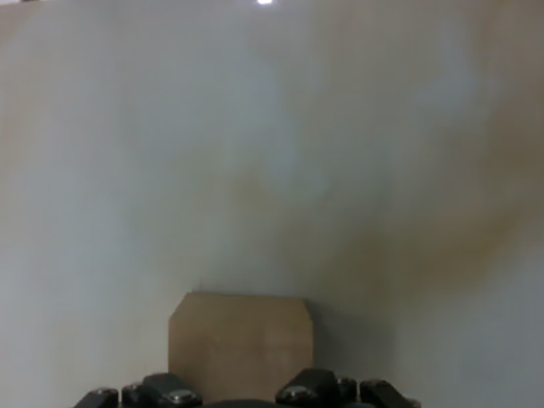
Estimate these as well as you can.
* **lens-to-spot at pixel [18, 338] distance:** 0.299 m.
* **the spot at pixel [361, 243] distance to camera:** 0.296 m.
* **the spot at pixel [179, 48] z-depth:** 0.293 m.
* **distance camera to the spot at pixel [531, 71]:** 0.293 m.
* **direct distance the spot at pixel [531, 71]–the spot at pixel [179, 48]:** 0.167 m.
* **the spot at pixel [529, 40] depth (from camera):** 0.292 m.
